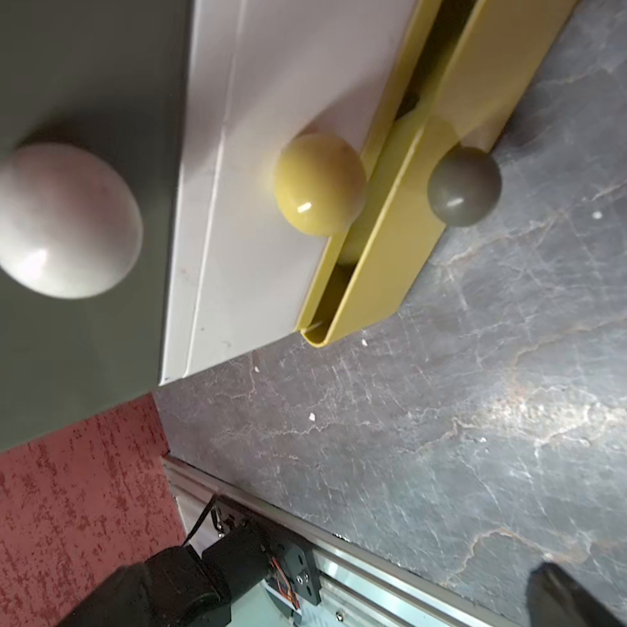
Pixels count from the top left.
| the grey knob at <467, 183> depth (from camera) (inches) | 6.5 |
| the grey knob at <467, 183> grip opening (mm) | 27 |
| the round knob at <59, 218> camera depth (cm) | 8.2 |
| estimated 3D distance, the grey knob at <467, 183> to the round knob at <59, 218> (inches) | 5.4 |
